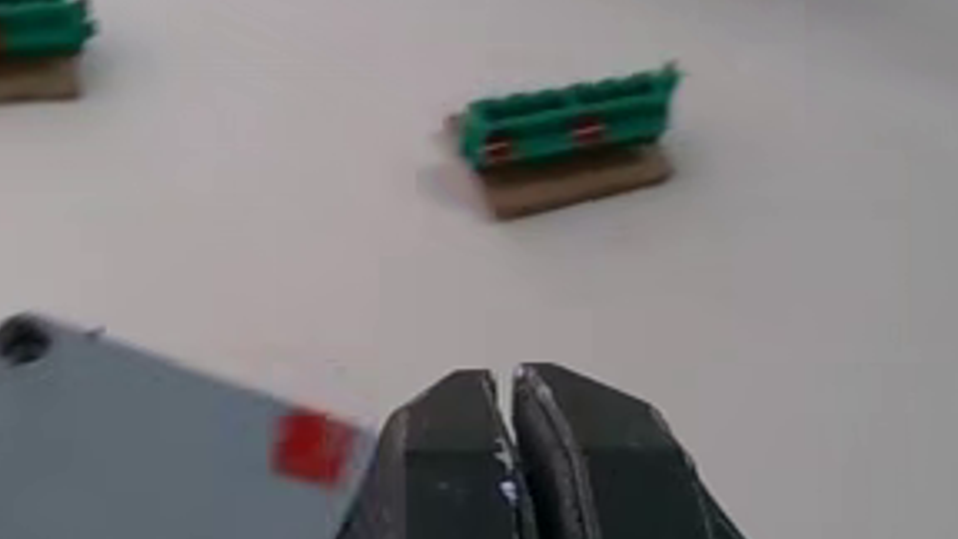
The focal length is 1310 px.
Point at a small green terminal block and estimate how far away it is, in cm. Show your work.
Position in the image: (620, 111)
Edges: (461, 139), (671, 104)
Apparent size = √((671 − 461)² + (139 − 104)²) = 213 px
Physical size ≈ 4.6 cm
Depth = focal length × physical size / apparent size = 1310 × 4.6 / 213 = 28.3 cm
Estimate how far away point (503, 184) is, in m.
0.269
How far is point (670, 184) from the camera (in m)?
0.281
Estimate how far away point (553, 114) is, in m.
0.263
